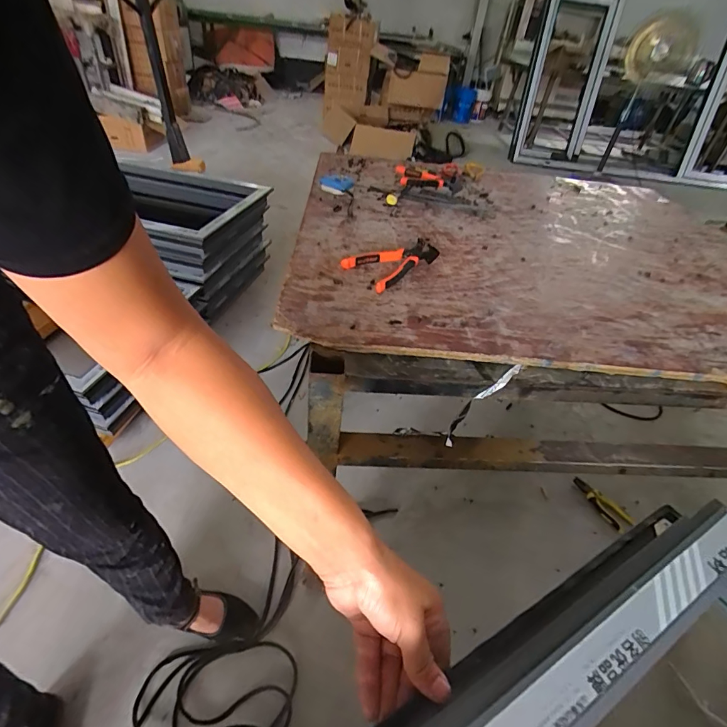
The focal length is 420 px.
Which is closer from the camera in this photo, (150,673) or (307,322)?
(307,322)

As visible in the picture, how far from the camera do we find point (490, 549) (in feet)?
3.712

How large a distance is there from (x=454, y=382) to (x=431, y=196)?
62.4 centimetres

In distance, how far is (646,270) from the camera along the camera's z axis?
0.821m

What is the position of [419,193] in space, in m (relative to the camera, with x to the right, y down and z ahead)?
(0.138, -0.416, 1.020)

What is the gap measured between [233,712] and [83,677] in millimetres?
318

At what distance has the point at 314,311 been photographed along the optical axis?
60.9cm

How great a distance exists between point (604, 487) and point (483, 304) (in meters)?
0.967

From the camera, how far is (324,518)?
1.025ft

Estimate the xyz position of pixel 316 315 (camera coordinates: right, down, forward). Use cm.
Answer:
(-6.8, -6.9, 60.0)

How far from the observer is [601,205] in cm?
109.6

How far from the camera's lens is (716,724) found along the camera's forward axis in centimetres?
86.9

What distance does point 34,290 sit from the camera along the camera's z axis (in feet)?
0.819

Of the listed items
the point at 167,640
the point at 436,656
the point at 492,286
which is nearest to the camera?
the point at 436,656

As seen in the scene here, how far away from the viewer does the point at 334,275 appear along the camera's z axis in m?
0.689

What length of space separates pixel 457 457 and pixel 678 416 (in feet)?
4.494

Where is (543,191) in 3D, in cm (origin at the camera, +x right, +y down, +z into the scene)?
(50.1, -47.8, 115.5)

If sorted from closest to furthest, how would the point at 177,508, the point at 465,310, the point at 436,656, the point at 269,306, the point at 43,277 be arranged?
1. the point at 43,277
2. the point at 436,656
3. the point at 465,310
4. the point at 177,508
5. the point at 269,306

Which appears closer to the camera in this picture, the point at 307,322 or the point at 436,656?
the point at 436,656

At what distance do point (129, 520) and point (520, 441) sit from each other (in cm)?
64.7

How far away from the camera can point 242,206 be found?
161.6 cm

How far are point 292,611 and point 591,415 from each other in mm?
1287

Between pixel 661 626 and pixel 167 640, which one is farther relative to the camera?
pixel 167 640
